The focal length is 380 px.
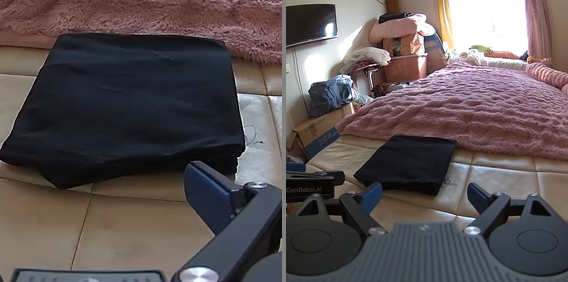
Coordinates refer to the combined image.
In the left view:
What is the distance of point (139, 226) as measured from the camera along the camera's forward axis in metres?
0.343

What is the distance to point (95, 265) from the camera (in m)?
0.314

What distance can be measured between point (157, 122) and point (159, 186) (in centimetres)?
6.8

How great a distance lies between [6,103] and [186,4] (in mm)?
305

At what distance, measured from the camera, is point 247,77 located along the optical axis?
502 mm

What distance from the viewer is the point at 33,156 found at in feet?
1.187

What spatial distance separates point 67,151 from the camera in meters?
0.364

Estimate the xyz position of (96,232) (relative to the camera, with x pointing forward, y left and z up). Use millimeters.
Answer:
(337, 38, -84)

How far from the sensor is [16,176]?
1.225 feet

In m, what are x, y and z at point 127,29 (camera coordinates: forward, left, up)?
(0.529, 0.019, 0.159)

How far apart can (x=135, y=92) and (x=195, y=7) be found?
21.2 centimetres

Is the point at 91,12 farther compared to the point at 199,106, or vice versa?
the point at 91,12

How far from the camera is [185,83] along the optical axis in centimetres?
43.9

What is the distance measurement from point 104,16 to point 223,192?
18.96 inches

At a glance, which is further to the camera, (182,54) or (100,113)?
(182,54)

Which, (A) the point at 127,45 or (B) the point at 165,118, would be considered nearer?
(B) the point at 165,118

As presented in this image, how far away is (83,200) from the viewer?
0.361m

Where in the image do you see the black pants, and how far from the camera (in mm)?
(127, 108), 406 mm
